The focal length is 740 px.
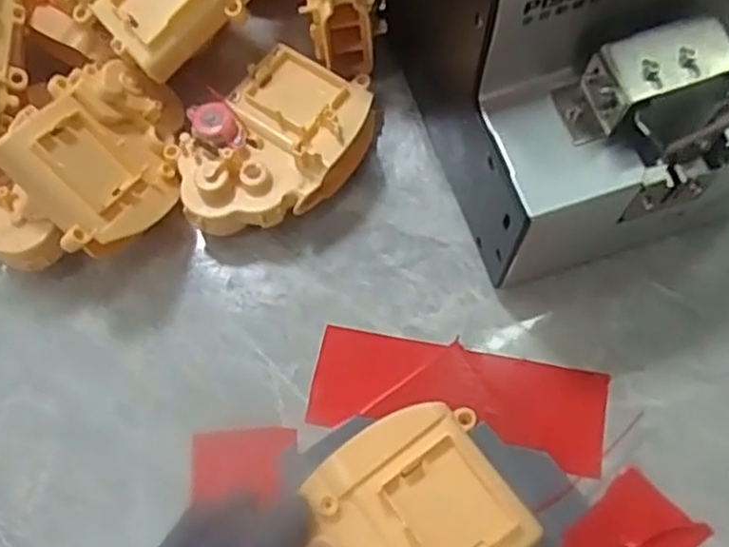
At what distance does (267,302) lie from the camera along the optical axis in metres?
0.352

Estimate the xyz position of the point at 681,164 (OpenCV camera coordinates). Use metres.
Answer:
(0.125, -0.043, 0.298)

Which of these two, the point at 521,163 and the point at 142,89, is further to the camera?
the point at 142,89

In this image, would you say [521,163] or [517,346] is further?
[517,346]

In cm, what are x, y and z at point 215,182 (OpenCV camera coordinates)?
(-6.8, -4.2, 33.7)

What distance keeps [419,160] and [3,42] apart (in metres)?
0.203

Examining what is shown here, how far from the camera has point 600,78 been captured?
0.284m

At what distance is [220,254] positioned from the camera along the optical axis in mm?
360

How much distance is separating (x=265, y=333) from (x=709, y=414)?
20.3 cm

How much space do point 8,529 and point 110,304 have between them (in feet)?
0.360

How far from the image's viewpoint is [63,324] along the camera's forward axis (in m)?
0.349

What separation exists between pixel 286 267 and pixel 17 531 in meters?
0.168

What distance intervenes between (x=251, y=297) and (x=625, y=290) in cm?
17.7

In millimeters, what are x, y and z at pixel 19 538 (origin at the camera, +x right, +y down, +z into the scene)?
(-151, 116, 313)

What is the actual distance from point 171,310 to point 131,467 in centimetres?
7.5

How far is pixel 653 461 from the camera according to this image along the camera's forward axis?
32.7 centimetres

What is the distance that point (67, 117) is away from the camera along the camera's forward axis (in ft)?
1.051

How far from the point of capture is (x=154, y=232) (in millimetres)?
363

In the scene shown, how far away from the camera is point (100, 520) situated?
1.035ft

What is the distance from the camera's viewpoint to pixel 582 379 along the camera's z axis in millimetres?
339

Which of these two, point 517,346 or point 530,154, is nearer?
point 530,154
